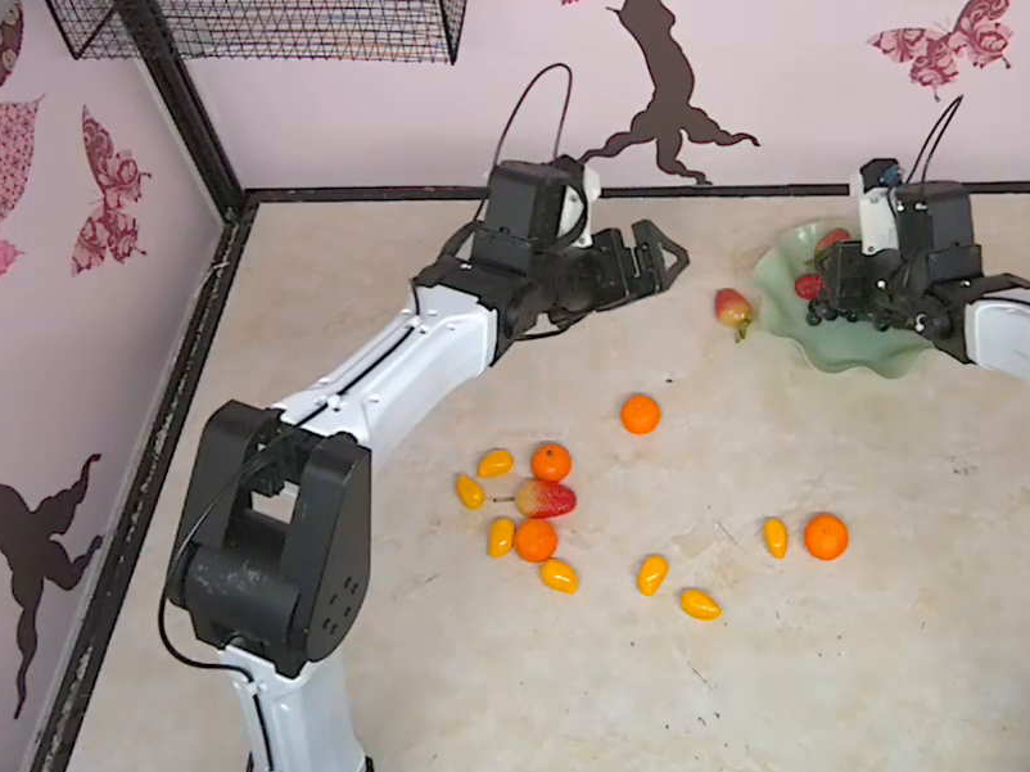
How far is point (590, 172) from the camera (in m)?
1.250
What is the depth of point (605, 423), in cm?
101.1
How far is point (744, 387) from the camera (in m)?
1.053
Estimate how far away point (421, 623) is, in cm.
88.4
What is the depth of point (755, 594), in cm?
89.8
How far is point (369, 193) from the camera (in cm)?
125.5
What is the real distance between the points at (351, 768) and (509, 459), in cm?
37.0
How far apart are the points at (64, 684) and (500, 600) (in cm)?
42.6
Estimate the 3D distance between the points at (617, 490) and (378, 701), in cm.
29.6
